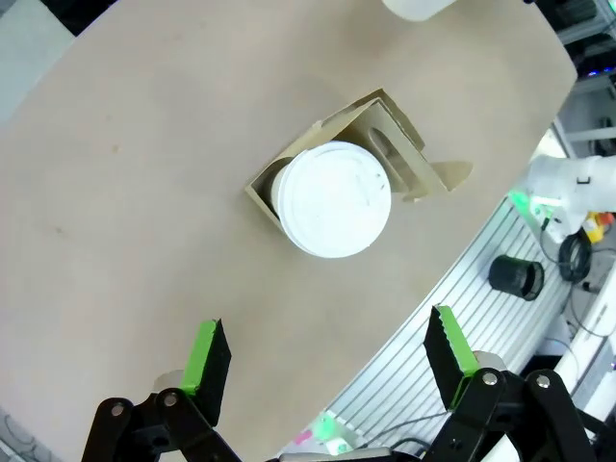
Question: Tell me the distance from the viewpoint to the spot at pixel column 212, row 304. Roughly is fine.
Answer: Roughly 16 inches.

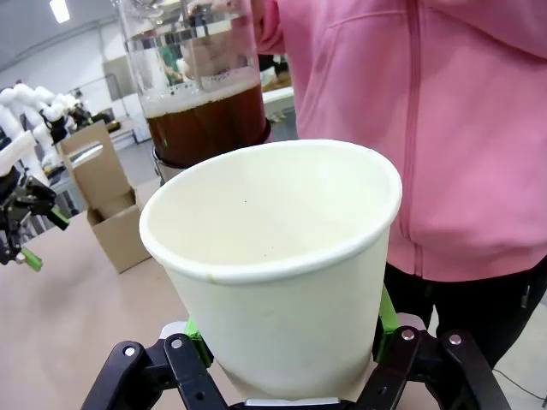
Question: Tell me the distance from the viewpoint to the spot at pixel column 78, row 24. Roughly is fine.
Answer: Roughly 160 inches.

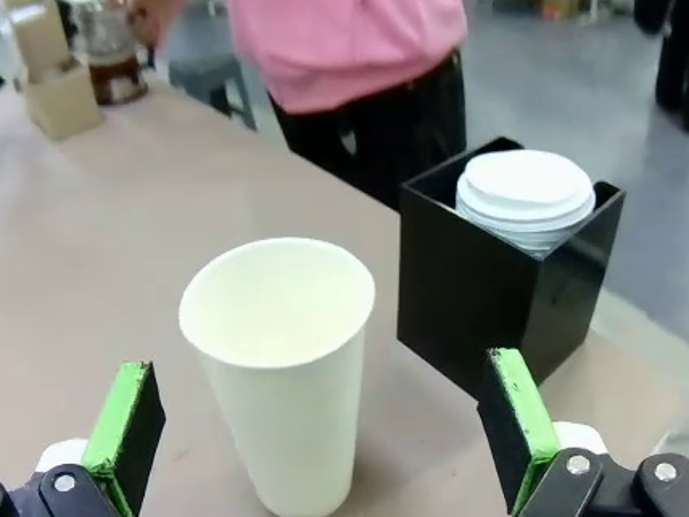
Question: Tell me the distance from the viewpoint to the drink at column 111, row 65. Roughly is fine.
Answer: Roughly 34 inches.

